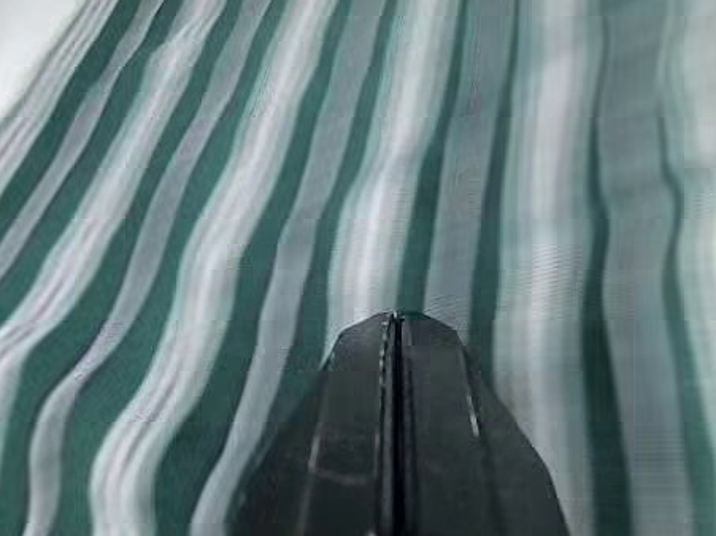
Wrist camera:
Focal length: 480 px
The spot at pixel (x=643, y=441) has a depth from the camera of 8 centimeters.
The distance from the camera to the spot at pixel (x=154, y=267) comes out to 15 centimeters.
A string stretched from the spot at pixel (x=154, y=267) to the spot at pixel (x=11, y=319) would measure 5 centimeters.
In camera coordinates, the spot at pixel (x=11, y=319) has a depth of 16 centimeters.
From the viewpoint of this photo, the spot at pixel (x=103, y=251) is 16 centimeters away.
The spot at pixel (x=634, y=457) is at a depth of 8 centimeters.
